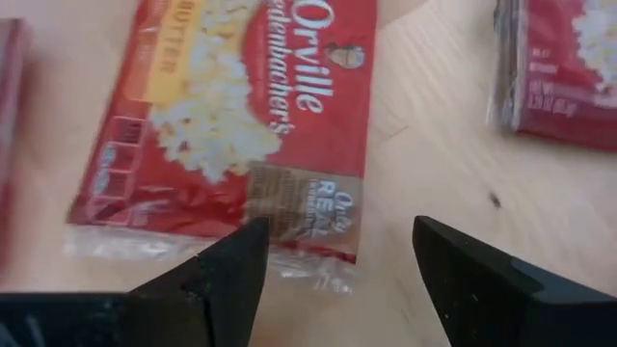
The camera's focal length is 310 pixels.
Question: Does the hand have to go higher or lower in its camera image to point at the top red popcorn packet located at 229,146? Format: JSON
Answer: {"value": "up"}

